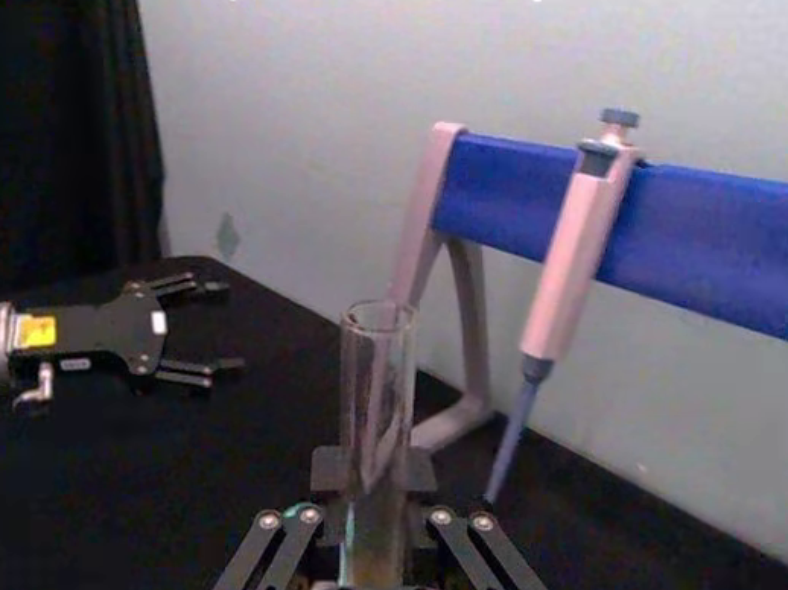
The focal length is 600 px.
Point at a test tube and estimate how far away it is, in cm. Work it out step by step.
Position in the image: (371, 426)
Edges: (340, 443), (407, 444)
Span in the image = sqrt((407 - 340)^2 + (444 - 443)^2) = 67 px
Real span: about 1.5 cm
Depth = focal length * real span / span in the image = 600 * 1.5 / 67 = 13.4 cm
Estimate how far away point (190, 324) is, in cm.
72.3
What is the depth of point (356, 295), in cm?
70.1
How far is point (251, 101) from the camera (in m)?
0.77
